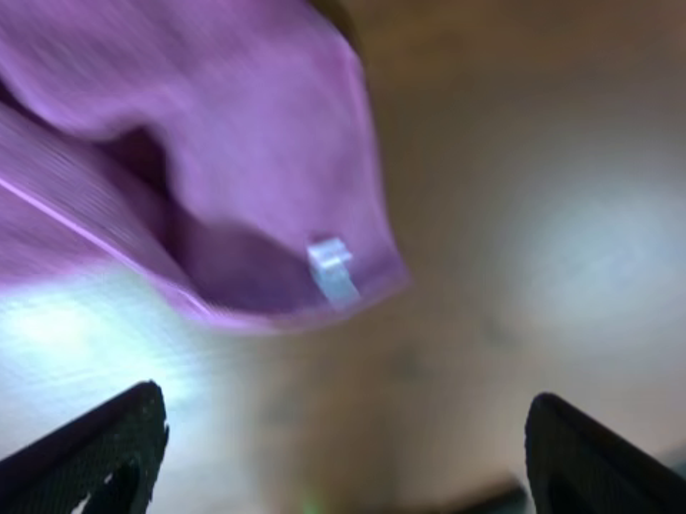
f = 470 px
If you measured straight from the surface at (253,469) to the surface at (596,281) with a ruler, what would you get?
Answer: 0.299 m
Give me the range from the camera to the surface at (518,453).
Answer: 0.419 m
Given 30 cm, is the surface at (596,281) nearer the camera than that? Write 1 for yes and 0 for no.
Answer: 0
